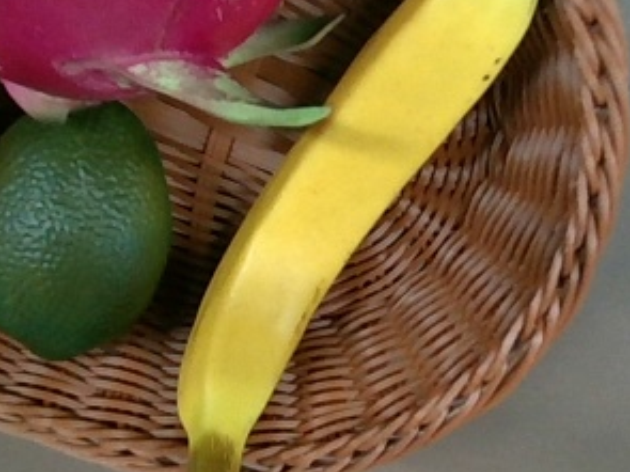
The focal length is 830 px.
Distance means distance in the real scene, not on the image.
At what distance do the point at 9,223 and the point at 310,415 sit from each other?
0.382ft

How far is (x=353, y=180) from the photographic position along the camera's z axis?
0.258m

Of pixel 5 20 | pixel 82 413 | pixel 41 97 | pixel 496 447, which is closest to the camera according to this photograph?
pixel 5 20

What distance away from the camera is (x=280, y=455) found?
10.94 inches

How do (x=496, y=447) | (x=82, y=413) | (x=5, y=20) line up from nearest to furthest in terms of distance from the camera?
(x=5, y=20)
(x=82, y=413)
(x=496, y=447)

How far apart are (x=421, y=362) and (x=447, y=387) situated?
1.9cm

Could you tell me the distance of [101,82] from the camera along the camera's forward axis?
21.4cm

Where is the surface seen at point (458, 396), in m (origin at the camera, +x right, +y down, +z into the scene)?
(0.047, 0.053, 0.266)

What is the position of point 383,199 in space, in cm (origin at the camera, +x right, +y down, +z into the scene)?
(2.2, -1.1, 26.2)

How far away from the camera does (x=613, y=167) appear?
0.239m

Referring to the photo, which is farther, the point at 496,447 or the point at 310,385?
the point at 496,447

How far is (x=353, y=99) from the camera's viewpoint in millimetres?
245

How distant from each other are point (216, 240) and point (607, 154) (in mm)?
145

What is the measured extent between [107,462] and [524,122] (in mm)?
181

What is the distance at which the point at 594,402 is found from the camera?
343mm

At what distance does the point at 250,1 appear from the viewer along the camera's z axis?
8.20 inches

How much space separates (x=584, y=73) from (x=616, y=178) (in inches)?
1.27

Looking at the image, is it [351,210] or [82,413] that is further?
[82,413]

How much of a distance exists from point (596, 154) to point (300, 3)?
0.113 metres

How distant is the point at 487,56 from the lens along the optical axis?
0.229 metres

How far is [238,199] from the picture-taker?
0.307 m

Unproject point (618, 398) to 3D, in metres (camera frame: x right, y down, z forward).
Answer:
(0.130, 0.070, 0.342)

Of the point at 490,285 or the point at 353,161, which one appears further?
the point at 490,285
